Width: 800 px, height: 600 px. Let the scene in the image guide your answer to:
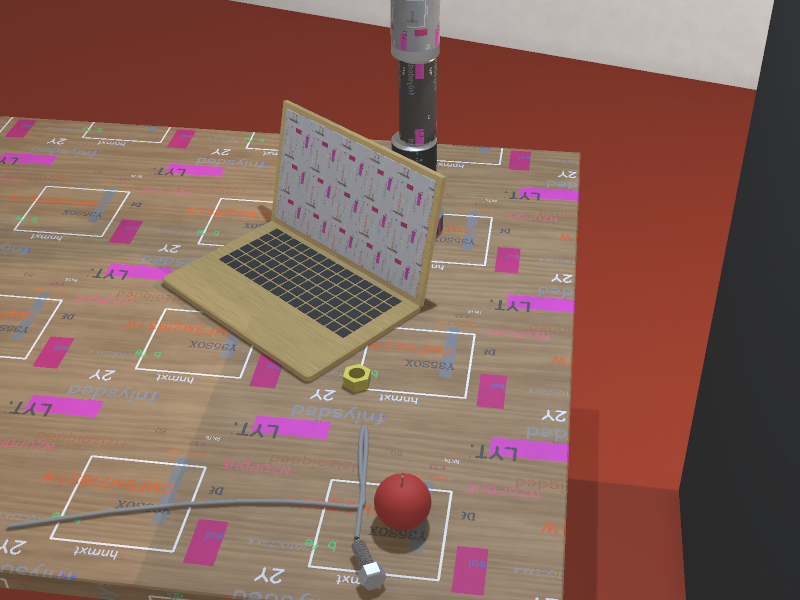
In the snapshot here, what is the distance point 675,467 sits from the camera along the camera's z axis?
2446 mm

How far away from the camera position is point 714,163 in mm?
3450

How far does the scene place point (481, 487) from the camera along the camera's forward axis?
133.2 cm

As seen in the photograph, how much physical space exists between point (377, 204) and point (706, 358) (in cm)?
85.5

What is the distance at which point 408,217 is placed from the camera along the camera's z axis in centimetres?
156.0

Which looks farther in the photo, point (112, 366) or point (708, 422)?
point (708, 422)

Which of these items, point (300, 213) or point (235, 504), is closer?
point (235, 504)

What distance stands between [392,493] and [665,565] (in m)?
1.155

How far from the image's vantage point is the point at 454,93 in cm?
382.7

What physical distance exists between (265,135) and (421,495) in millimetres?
932

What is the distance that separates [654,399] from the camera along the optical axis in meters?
2.617

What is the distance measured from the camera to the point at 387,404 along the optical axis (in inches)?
56.96

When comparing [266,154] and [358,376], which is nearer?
[358,376]

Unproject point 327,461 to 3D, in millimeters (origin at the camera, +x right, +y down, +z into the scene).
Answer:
(-86, 191, 1368)

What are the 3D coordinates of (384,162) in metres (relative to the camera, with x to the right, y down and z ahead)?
(-0.021, -0.186, 1.566)

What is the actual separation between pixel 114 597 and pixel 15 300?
1.815 ft

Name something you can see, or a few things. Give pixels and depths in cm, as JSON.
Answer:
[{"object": "laptop", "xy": [324, 250], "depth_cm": 169.6}, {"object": "bolt", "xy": [368, 567], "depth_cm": 120.8}]

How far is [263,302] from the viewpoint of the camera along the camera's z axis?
1598 millimetres
